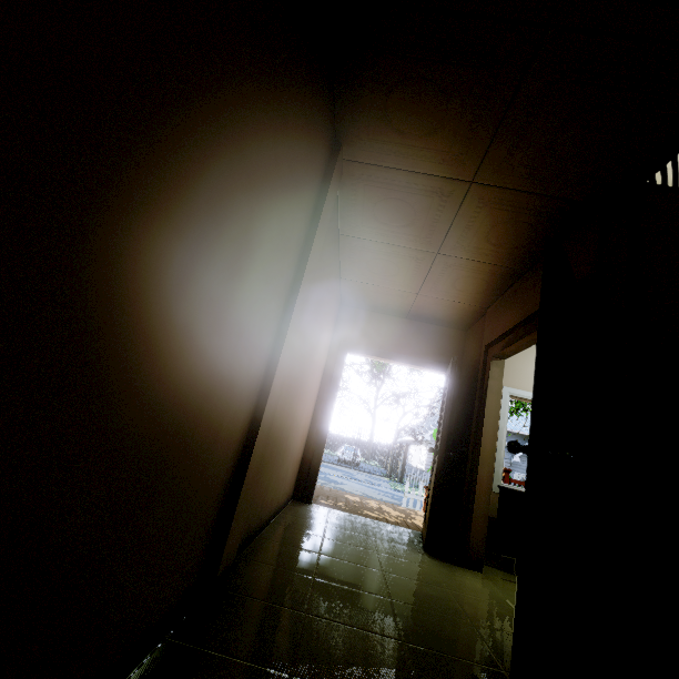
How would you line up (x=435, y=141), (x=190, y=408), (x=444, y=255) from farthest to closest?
(x=444, y=255), (x=435, y=141), (x=190, y=408)

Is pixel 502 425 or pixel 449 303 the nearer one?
pixel 449 303

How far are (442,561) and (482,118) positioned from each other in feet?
12.1

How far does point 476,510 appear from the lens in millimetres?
3530

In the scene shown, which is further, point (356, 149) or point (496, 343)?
point (496, 343)

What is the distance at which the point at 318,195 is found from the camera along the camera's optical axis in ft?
7.67

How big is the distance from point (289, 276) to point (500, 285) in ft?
8.80

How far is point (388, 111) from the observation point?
215cm

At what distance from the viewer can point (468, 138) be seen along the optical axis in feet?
7.21

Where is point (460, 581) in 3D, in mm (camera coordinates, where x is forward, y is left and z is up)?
(2968, -1006, -2006)

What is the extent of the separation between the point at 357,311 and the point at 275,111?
4.09 m

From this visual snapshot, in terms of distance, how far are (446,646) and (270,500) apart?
1670 millimetres

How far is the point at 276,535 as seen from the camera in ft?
9.82

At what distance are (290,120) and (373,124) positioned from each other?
985 mm

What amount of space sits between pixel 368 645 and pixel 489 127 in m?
2.82

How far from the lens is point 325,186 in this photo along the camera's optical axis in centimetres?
236

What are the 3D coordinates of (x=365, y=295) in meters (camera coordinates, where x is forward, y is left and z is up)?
(4.88, -0.36, 0.60)

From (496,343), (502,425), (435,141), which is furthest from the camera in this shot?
(502,425)

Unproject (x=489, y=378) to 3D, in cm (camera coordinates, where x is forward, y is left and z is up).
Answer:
(389, -164, -43)

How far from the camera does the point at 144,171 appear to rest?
0.73 metres

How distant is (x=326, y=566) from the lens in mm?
2560

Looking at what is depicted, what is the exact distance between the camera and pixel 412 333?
5245mm

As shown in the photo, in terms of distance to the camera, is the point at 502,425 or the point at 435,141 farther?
the point at 502,425
